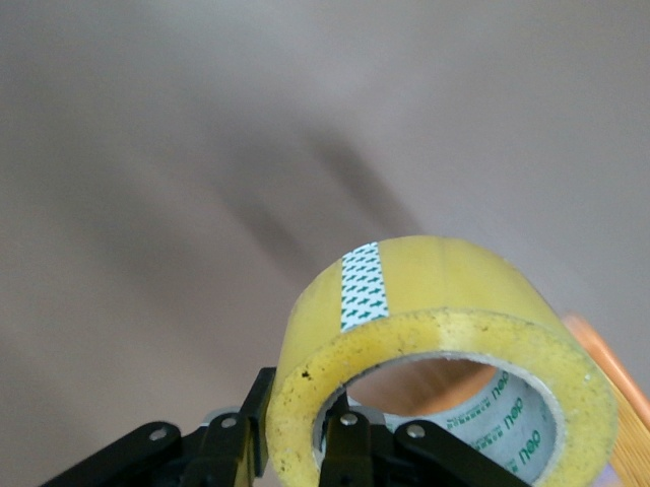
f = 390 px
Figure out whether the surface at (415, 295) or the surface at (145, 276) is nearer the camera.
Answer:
surface at (415, 295)
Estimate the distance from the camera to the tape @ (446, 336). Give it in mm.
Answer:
110
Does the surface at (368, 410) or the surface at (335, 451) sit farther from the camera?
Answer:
surface at (368, 410)
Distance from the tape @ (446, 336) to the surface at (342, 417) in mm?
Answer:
40
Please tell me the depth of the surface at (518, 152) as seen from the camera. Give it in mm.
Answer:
337
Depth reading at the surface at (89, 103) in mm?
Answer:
383
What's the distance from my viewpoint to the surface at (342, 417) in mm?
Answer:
119
